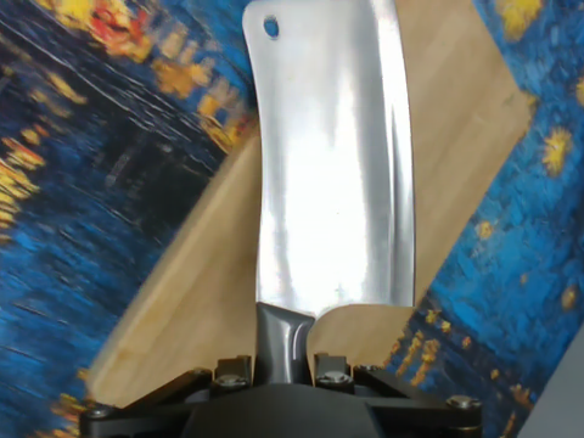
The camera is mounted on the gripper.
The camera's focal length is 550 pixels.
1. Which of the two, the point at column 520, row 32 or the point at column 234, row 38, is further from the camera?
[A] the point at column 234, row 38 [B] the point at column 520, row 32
[B]
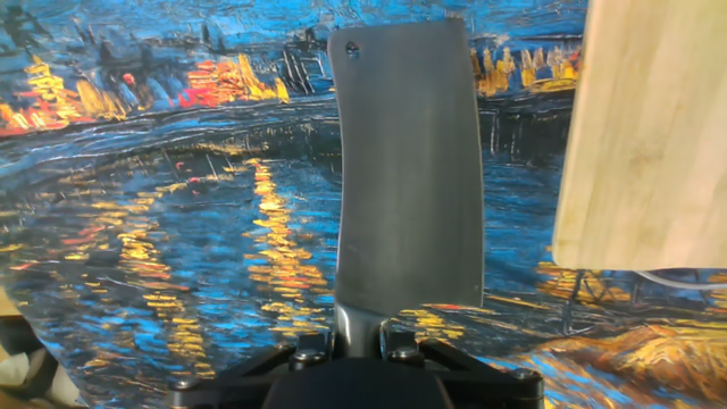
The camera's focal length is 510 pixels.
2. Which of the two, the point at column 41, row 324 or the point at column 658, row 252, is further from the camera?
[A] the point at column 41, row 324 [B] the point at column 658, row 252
[A]
